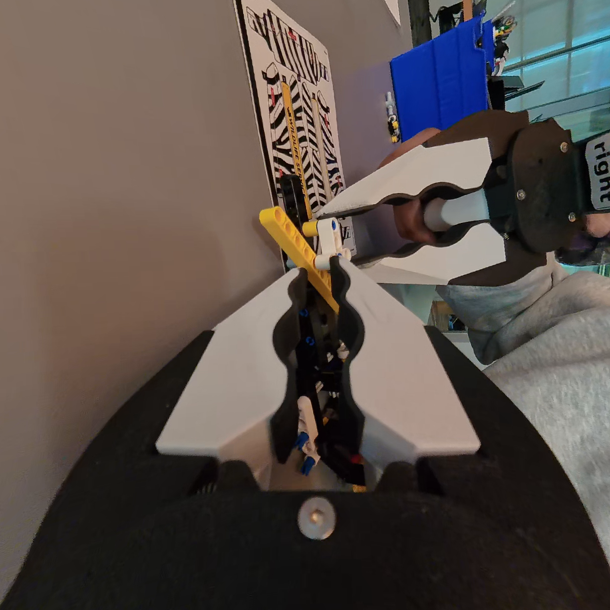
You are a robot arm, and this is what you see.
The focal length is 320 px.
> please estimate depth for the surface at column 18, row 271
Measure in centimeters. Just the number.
8
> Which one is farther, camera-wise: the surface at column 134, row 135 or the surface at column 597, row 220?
surface at column 597, row 220
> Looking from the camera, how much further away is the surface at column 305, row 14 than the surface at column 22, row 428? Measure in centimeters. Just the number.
12
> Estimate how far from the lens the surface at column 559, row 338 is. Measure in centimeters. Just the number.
30
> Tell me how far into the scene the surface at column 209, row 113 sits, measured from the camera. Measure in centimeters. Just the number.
13
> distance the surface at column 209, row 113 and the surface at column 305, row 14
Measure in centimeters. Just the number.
13
